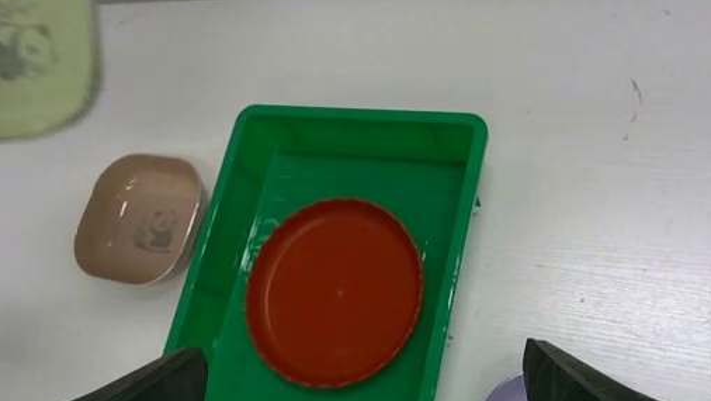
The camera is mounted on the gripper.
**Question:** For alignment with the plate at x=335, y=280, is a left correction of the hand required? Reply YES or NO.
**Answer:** YES

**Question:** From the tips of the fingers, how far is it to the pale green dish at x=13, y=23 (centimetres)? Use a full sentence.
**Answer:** The gap from the gripper tips to the pale green dish at x=13, y=23 is around 38.5 centimetres.

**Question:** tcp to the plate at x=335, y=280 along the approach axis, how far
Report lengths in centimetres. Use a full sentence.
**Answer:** In the gripper's forward direction, the gap from the tips to the plate at x=335, y=280 measures 25.3 centimetres.

